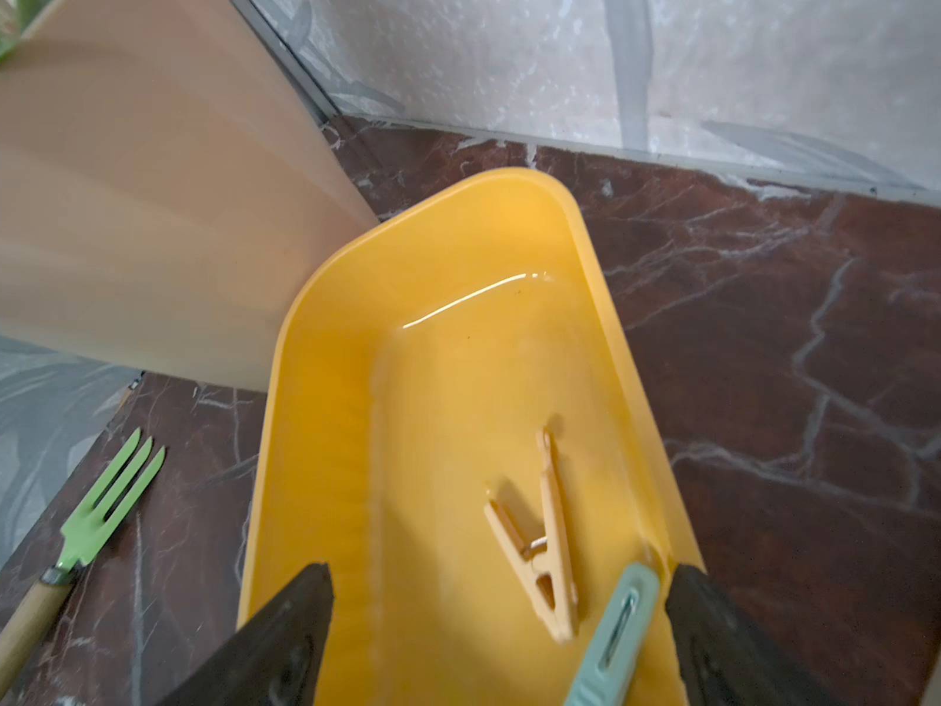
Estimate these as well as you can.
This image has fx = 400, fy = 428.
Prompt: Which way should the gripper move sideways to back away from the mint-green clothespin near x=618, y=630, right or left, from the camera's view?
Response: left

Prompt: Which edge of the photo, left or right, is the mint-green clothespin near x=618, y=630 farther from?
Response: left

